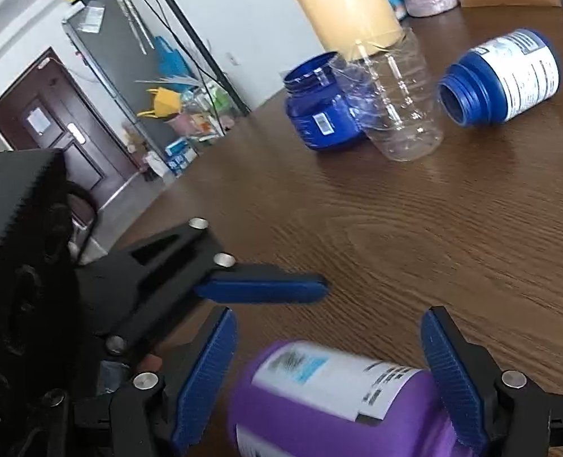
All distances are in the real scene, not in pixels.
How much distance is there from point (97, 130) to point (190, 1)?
2283mm

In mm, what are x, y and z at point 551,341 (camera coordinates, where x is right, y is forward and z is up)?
(122, 118, -54)

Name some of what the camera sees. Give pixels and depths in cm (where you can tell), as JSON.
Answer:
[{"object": "purple bottle", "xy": [345, 435], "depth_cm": 8.7}, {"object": "clear bottle", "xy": [399, 101]}, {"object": "wooden table", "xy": [559, 232], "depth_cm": 14.9}, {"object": "blue bottle", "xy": [509, 77], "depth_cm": 19.2}]

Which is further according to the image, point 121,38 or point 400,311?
point 121,38

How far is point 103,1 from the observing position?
186.3 cm

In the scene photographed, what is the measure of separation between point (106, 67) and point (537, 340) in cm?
272.6

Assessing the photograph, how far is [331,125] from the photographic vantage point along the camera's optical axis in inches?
12.30

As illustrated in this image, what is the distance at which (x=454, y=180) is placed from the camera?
0.23 metres

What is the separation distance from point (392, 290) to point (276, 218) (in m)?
0.15

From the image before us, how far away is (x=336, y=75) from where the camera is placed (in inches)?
9.56

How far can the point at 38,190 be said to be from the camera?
99 millimetres

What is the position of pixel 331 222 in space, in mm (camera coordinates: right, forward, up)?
(39, 270, 5)

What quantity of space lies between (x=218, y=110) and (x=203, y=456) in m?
1.72

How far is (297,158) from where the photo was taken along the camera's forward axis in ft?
1.26

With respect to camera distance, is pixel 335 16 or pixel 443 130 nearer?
pixel 443 130

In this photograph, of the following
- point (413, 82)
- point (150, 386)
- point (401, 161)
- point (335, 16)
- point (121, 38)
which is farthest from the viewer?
point (121, 38)

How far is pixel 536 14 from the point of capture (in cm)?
33.1

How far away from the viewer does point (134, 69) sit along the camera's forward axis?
7.115ft
